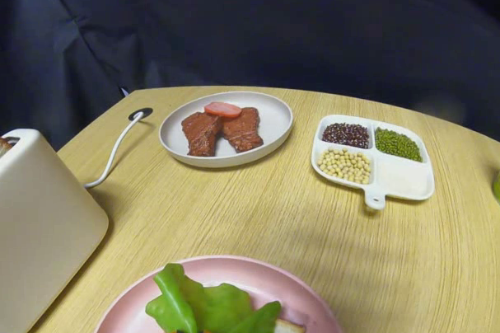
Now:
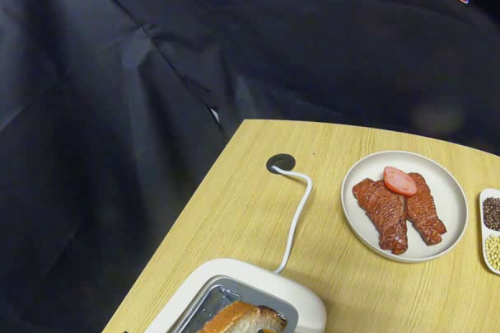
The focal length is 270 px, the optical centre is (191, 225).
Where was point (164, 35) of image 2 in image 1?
[90, 26]
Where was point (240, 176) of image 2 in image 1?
[105, 127]
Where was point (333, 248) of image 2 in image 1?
[148, 163]
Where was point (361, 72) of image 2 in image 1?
[237, 43]
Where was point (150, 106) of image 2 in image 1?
[67, 83]
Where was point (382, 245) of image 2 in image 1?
[188, 153]
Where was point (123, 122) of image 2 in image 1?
[43, 95]
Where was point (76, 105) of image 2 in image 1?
[7, 79]
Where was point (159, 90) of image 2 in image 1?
[78, 70]
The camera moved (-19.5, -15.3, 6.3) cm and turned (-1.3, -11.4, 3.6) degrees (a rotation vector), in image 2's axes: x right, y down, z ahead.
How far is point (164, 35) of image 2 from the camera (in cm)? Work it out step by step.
Match in image 1: (90, 26)
Lens distortion: too large to triangulate
Depth by eye ≈ 63.7 cm
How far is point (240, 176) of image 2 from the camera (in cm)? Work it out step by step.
Match in image 1: (105, 127)
Lens distortion: too large to triangulate
Depth by eye ≈ 51.7 cm
